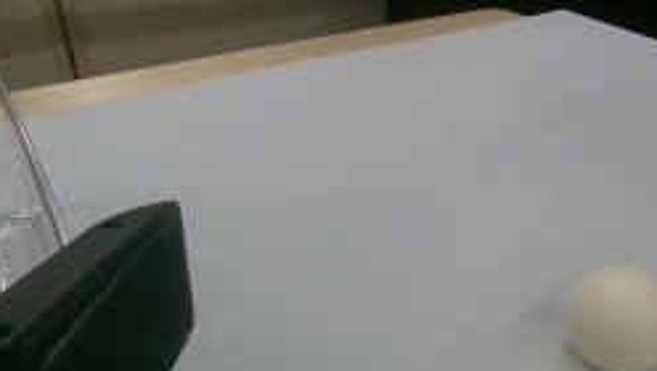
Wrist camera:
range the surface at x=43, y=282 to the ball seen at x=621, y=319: 18.4 centimeters.
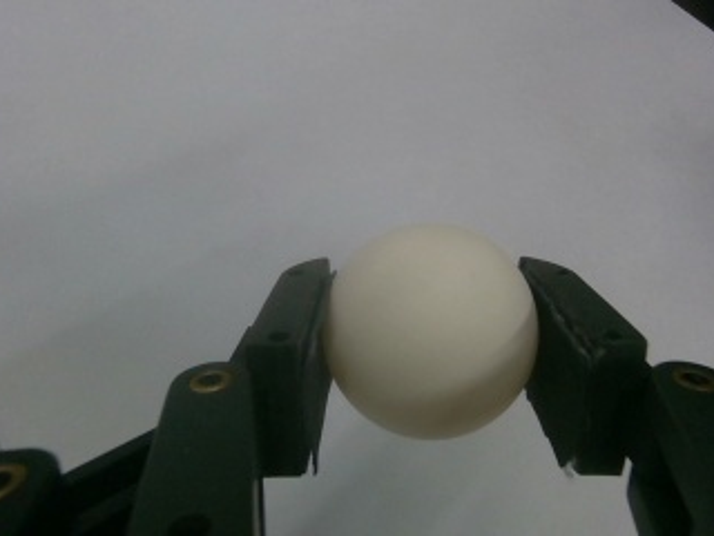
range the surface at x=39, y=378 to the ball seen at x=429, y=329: 14.6 centimeters.
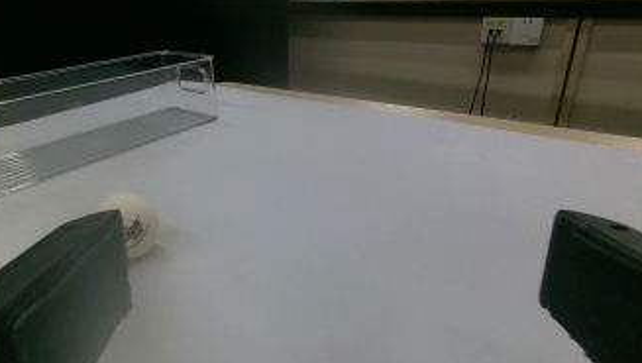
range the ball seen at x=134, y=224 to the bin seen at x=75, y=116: 18.9 centimeters.
